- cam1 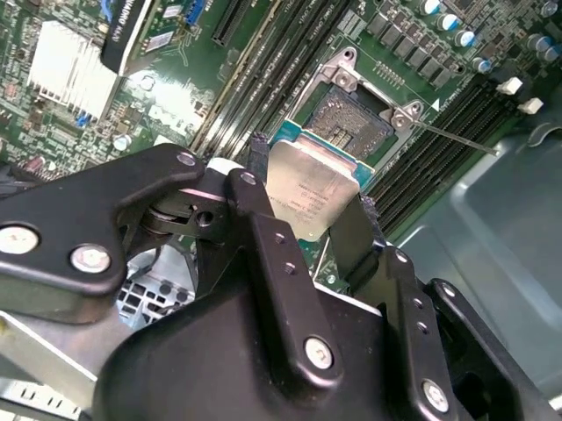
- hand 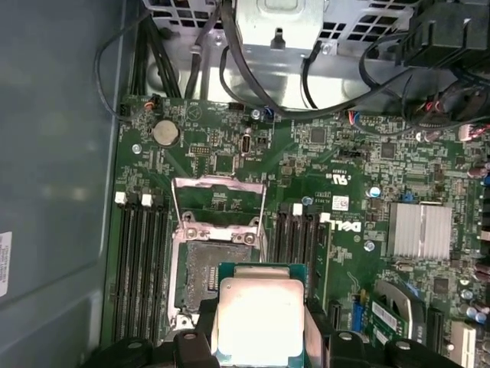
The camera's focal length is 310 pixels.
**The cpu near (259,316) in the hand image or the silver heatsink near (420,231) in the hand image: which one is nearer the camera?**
cpu

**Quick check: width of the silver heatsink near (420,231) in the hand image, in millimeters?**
47

